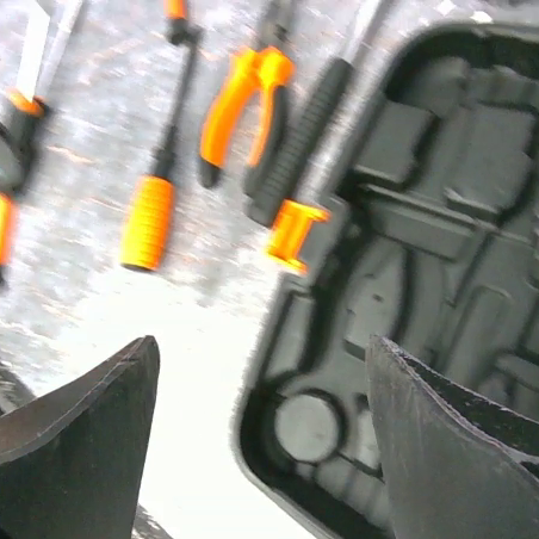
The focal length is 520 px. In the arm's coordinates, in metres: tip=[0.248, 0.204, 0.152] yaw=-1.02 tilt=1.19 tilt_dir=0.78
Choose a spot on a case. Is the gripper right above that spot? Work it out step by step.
Case: at (537, 235)
Where the gripper would land: (397, 376)
Error right in the image ≈ 0.073 m
Error up in the image ≈ 0.055 m
Image right, in the arm's axes = (cos(yaw), sin(yaw)) = (cos(-1.02), sin(-1.02)) = (0.523, -0.852)
Image up, in the arm's axes = (-sin(yaw), cos(yaw)) = (0.852, 0.523)
Move = error right · image right + error up · image up = 0.073 · (0.523, -0.852) + 0.055 · (0.852, 0.523) = (0.085, -0.033) m
Target = tip + move = (0.248, 0.204) + (0.085, -0.033) = (0.333, 0.171) m
Distance to move = √(0.085² + (-0.033)²) = 0.091 m
Lined up (within 0.02 m)? 0.091 ≥ 0.02, so no
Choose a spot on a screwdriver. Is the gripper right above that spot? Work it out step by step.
Screwdriver: at (284, 173)
Where the gripper would land: (397, 376)
Error right in the image ≈ -0.055 m
Error up in the image ≈ 0.121 m
Image right, in the arm's axes = (cos(yaw), sin(yaw)) = (cos(-1.02), sin(-1.02)) = (0.523, -0.852)
Image up, in the arm's axes = (-sin(yaw), cos(yaw)) = (0.852, 0.523)
Move = error right · image right + error up · image up = -0.055 · (0.523, -0.852) + 0.121 · (0.852, 0.523) = (0.074, 0.110) m
Target = tip + move = (0.248, 0.204) + (0.074, 0.110) = (0.322, 0.314) m
Distance to move = √(0.074² + 0.110²) = 0.133 m
Lined up (within 0.02 m)? 0.133 ≥ 0.02, so no
